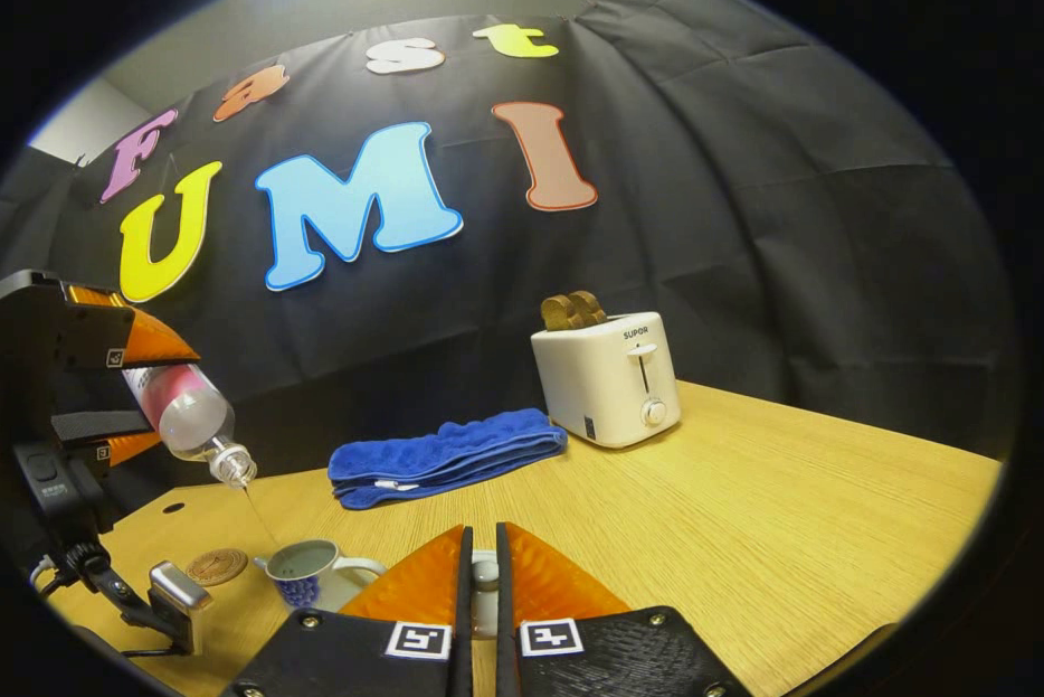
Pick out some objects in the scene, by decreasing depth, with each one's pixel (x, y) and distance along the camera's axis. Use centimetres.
colorful letter cutout: [557, 185]; 63.8 cm
colorful letter cutout: [390, 169]; 59.0 cm
blue towel: [362, 474]; 45.3 cm
white toaster: [611, 383]; 39.9 cm
round wooden coaster: [217, 566]; 25.8 cm

